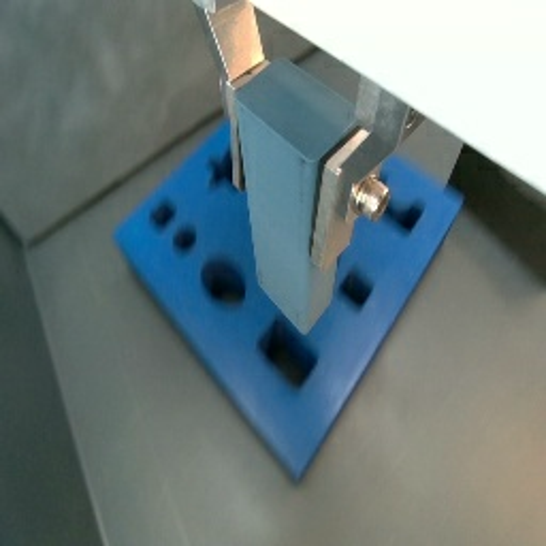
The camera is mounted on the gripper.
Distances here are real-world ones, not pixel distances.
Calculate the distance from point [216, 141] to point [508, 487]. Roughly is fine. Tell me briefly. Straight line: 339 millimetres.
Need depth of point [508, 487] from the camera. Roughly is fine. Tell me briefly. The camera is 250 millimetres from point [508, 487].
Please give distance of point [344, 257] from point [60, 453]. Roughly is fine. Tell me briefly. Straight line: 261 millimetres.
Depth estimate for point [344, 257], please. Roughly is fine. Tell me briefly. Its depth is about 281 millimetres.
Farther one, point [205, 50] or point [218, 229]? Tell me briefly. It's point [205, 50].
